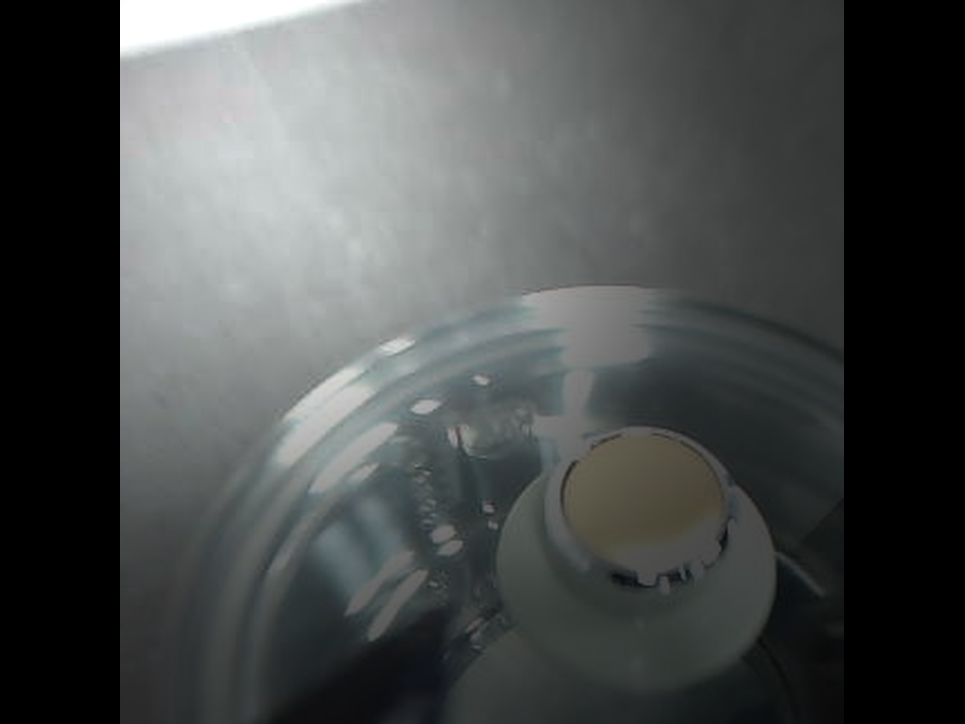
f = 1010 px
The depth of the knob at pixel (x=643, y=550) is twenty-three centimetres.
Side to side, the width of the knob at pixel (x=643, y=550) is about six centimetres.
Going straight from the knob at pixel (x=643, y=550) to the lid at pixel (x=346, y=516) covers thirteen centimetres.
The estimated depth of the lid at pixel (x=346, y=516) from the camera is thirty-two centimetres.
